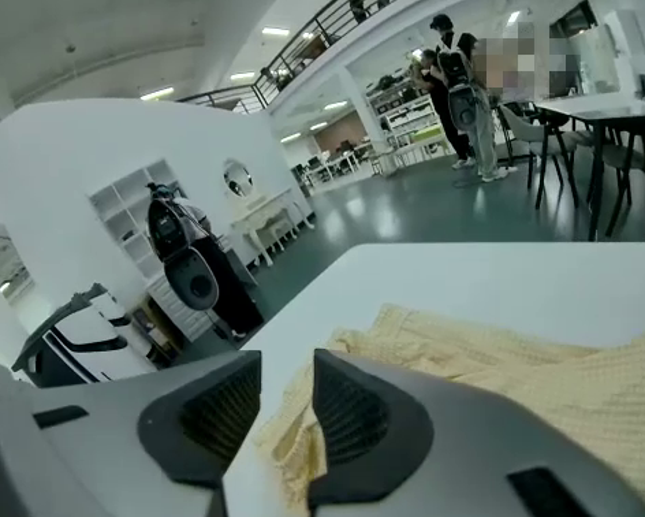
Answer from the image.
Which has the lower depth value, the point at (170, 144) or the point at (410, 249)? The point at (410, 249)
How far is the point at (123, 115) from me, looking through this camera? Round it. 1.5 meters
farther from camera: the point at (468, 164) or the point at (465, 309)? The point at (468, 164)
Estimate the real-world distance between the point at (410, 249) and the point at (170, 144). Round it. 3.0 meters
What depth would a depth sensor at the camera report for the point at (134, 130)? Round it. 1.6 meters
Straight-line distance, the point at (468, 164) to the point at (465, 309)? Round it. 3.5 meters
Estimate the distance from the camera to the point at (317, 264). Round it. 2.3 meters
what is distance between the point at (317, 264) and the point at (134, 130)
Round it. 2.8 meters
